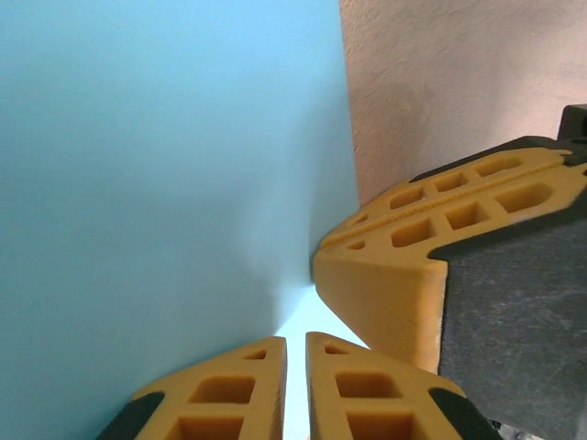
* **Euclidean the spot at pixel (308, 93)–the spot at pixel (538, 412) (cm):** 8.6
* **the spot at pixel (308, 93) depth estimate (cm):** 8.1
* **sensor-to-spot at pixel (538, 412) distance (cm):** 7.6
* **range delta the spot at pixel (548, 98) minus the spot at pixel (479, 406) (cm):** 9.4
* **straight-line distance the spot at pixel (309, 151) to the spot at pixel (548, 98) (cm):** 15.5
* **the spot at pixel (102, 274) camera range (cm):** 6.1
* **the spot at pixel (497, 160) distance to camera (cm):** 9.3
